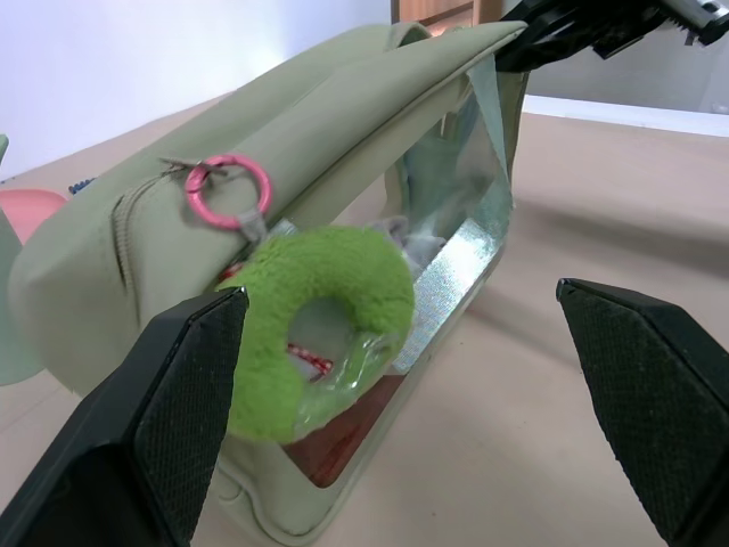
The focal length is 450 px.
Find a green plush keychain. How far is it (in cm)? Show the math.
Position in the image: (350, 264)
Edges: (312, 230), (325, 423)
Span in the image = sqrt((325 - 312)^2 + (423 - 230)^2) = 193 px
Real span: about 5.8 cm
Depth = focal length * real span / span in the image = 450 * 5.8 / 193 = 13.5 cm
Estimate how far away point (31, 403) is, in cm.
26.3
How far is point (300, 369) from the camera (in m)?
0.131
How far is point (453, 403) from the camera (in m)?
0.239
